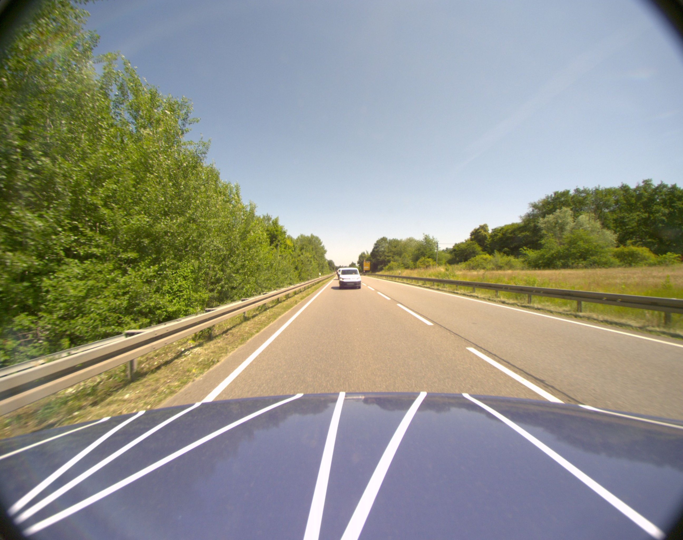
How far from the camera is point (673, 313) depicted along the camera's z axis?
508 cm

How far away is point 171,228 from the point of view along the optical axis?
6.12 meters

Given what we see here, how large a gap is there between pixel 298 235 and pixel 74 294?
2863 inches

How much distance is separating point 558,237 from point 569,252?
9.47 ft

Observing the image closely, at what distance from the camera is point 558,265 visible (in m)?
33.3

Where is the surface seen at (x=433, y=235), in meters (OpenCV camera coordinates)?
(21.53, -8.76, 57.20)

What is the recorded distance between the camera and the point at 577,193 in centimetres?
4652

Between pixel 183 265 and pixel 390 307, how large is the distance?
7.81 metres

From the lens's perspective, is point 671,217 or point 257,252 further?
point 671,217

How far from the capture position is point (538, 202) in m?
56.8

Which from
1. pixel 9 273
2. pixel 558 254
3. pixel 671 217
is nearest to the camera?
pixel 9 273

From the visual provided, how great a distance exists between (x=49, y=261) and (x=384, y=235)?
249ft

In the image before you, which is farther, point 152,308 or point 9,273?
point 152,308

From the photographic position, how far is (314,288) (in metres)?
22.0

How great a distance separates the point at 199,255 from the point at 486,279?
19.2 m

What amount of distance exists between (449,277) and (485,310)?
14.8 m

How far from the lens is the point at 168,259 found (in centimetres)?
626

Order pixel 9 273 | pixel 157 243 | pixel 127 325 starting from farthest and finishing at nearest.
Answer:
pixel 157 243
pixel 127 325
pixel 9 273

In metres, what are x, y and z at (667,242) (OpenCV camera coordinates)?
(55.93, -5.22, 41.28)

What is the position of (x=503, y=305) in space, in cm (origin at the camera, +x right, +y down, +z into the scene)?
(670, 135, 1002)

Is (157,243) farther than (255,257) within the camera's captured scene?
No

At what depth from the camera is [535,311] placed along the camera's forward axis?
8442mm

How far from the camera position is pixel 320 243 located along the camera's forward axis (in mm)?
74395
